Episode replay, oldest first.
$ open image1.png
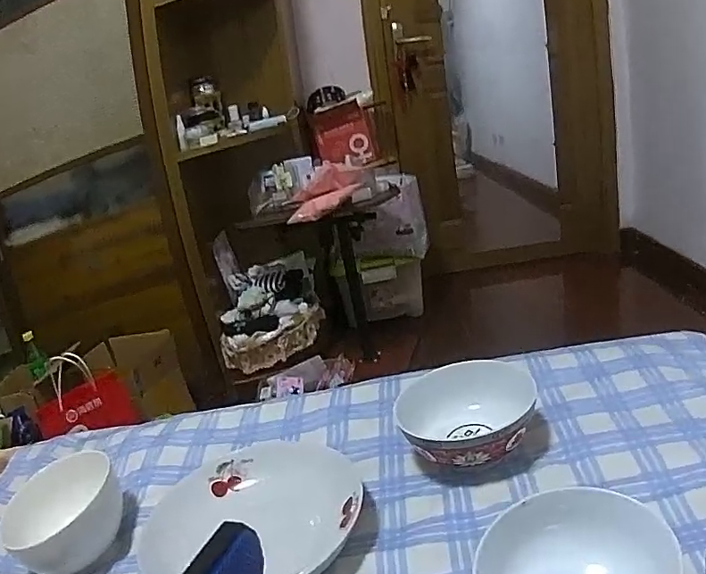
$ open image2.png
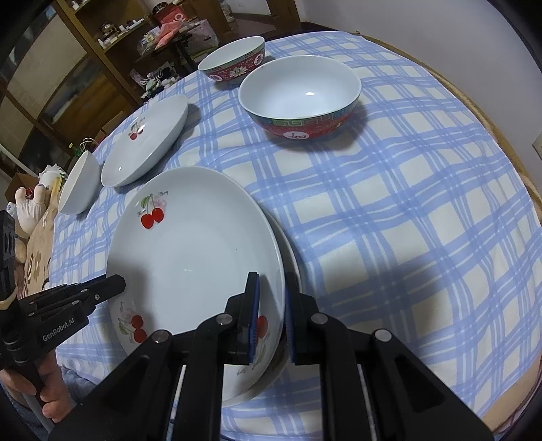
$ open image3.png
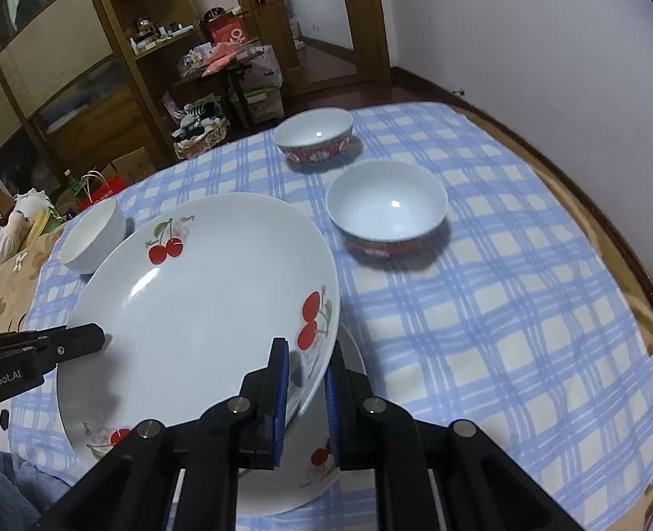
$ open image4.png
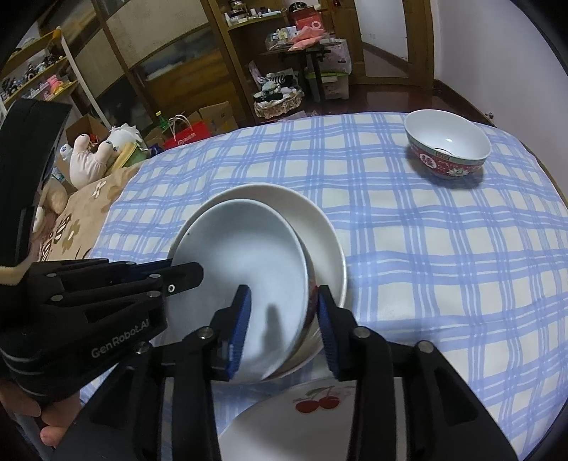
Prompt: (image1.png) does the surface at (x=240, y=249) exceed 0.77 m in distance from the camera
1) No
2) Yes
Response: 2

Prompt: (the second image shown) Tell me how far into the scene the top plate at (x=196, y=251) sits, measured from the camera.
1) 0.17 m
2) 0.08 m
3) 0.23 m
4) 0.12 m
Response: 1

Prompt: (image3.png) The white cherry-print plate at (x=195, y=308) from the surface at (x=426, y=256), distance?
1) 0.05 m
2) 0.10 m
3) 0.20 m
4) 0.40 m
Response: 3

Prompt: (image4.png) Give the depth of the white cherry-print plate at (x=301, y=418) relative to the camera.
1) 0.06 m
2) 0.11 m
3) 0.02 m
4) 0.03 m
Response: 2

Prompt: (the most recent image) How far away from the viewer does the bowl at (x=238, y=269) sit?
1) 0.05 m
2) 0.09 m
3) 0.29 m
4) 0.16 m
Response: 4

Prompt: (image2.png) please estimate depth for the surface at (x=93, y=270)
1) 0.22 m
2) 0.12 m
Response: 1

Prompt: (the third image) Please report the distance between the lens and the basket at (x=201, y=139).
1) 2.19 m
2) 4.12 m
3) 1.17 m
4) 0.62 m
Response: 3

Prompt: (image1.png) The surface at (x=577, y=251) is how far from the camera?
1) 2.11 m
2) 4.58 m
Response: 1

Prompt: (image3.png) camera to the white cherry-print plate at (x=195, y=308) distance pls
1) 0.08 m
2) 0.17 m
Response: 2

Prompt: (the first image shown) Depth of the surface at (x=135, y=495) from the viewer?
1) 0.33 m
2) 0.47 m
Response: 2

